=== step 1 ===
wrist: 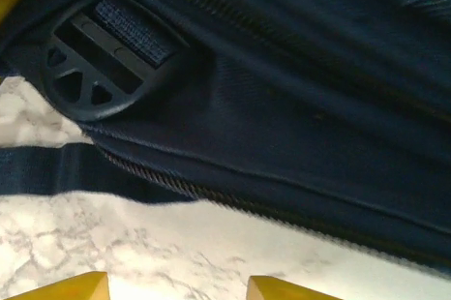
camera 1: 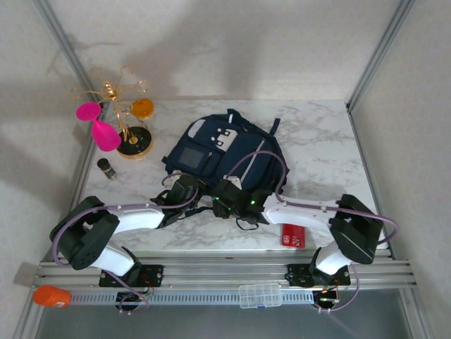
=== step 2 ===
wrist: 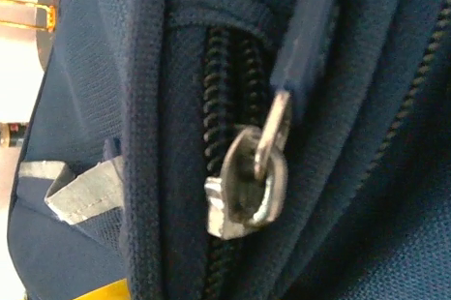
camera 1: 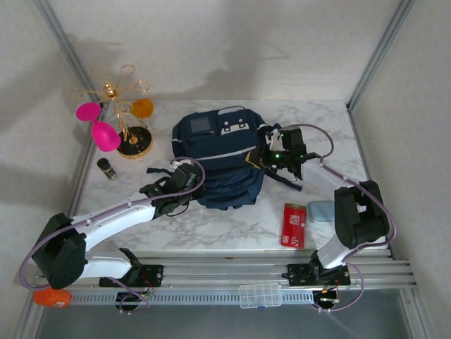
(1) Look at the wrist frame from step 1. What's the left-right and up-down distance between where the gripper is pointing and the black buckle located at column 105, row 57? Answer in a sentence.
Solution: Jog 1.9 centimeters to the left and 5.2 centimeters up.
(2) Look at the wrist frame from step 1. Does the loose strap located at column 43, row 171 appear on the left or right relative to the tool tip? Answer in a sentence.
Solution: I'd say left.
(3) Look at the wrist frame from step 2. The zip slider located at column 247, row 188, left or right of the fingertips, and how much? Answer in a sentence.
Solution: My estimate is 1.0 centimeters to the right.
